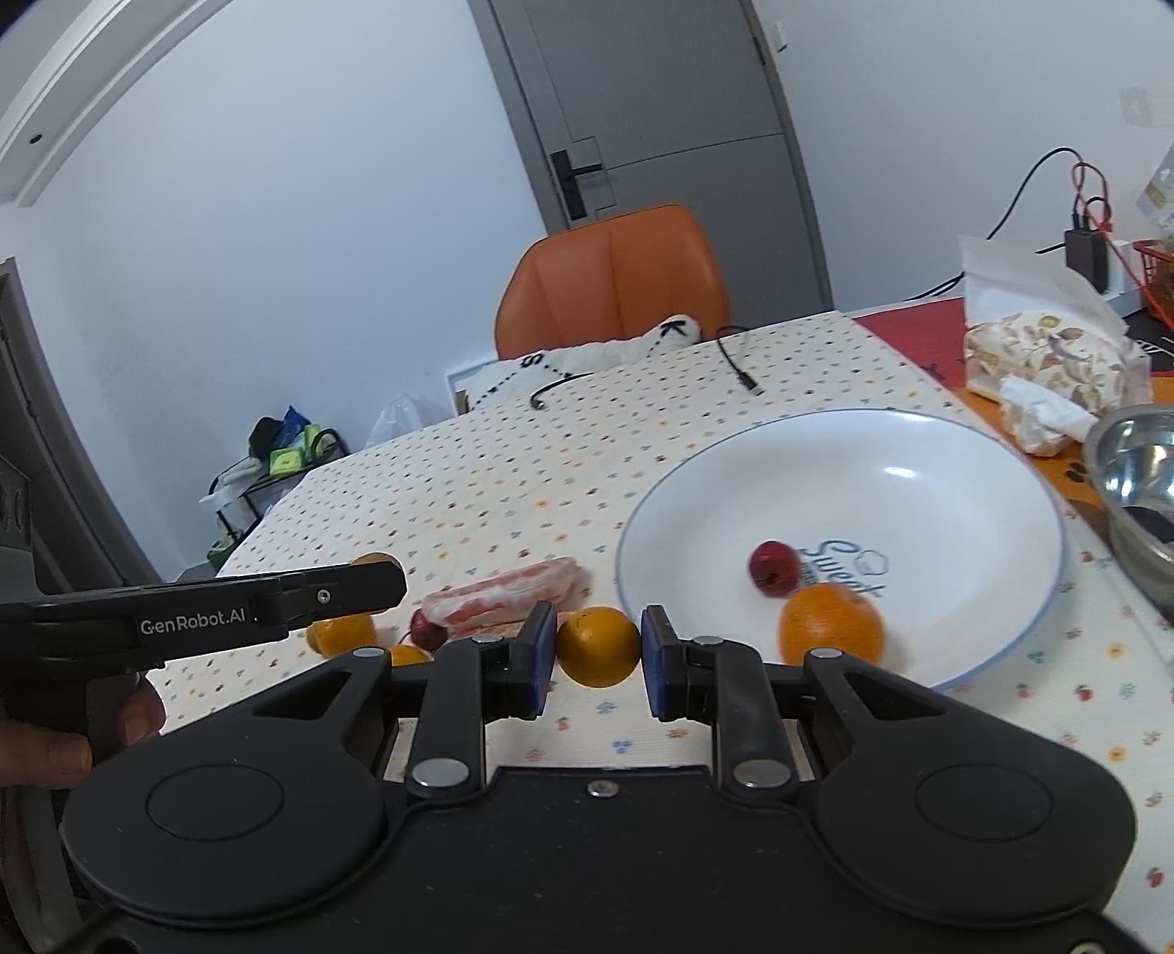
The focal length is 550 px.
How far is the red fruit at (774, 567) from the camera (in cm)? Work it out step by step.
Real span ≈ 2.5 cm
Endpoints: (766, 595), (783, 543)
Span in the image = sqrt((783 - 766)^2 + (595 - 543)^2) = 55 px
Distance from the camera = focal length * real span / span in the image = 550 * 2.5 / 55 = 25.0 cm
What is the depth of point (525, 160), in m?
1.525
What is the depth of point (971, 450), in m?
0.240
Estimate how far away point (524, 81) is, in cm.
139.1
